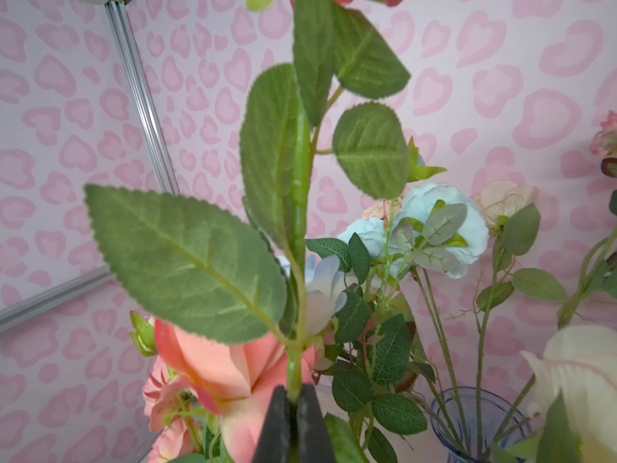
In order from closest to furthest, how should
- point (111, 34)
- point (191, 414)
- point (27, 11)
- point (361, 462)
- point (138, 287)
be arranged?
point (138, 287) < point (361, 462) < point (191, 414) < point (27, 11) < point (111, 34)

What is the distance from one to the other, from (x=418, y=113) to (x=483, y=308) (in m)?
0.295

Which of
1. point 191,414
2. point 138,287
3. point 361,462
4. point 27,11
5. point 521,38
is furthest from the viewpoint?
point 27,11

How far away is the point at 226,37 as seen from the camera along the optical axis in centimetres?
60.2

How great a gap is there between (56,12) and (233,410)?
85.3 cm

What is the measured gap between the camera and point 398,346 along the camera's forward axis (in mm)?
232

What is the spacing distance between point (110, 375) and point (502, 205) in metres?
0.837

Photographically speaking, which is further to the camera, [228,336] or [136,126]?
[136,126]

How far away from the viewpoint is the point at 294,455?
2.88 inches

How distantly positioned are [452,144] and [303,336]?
0.483m

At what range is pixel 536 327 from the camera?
1.621ft

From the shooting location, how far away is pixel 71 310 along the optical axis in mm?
592

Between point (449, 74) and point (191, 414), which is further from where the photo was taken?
point (449, 74)

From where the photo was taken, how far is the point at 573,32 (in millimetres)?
388

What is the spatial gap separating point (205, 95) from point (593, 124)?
0.680 m

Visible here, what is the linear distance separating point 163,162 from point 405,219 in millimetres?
708

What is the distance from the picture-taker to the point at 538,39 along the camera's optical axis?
404 millimetres

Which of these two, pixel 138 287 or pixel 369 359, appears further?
pixel 369 359

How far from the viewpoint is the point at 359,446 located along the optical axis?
0.177 m

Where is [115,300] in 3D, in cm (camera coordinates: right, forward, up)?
(-46.7, 67.0, -15.7)

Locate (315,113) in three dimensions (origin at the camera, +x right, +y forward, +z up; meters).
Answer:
(0.002, 0.082, 0.031)

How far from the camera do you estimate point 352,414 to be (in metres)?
0.231

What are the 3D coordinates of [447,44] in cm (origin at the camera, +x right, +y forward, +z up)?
(20.3, 44.9, 25.8)
